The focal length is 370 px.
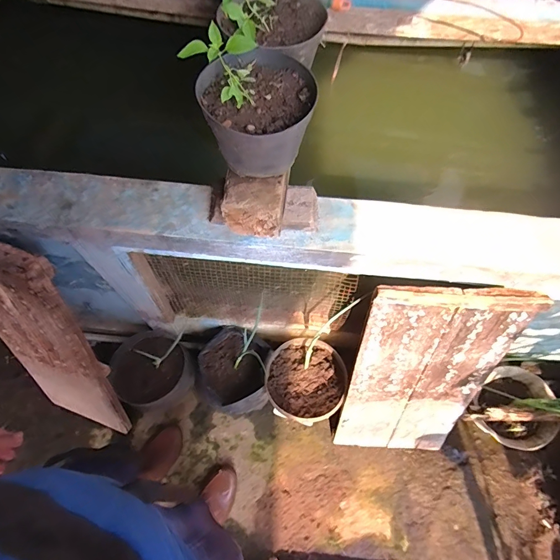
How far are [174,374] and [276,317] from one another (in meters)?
0.406

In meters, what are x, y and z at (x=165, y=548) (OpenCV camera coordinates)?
(-0.117, 0.274, 0.381)

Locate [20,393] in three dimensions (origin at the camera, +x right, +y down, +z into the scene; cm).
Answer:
(-96.5, 42.3, 138.5)

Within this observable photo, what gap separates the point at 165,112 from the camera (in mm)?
1242

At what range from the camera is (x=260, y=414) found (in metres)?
1.305

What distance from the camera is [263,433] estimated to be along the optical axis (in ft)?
4.196

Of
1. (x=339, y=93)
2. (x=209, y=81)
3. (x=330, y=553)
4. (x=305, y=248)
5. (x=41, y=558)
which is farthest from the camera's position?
(x=339, y=93)

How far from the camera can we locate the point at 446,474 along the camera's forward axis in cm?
125.7

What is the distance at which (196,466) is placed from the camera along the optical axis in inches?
48.91

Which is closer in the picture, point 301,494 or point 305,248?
point 305,248

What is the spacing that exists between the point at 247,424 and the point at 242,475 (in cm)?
15.8

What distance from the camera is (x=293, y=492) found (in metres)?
1.210

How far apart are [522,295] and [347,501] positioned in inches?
33.74

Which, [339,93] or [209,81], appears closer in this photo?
[209,81]

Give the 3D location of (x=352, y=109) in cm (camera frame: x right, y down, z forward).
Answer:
(25.2, -59.4, 130.2)

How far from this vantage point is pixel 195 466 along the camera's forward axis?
1.244m

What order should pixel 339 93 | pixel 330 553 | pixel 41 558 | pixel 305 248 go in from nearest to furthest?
pixel 41 558, pixel 305 248, pixel 330 553, pixel 339 93

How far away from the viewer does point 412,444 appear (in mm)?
1237

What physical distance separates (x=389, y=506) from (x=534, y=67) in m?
1.498

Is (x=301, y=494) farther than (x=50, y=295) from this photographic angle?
Yes

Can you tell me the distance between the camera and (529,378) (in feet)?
3.944

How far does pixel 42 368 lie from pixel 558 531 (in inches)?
65.63

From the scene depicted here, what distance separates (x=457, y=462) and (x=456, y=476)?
0.045 m
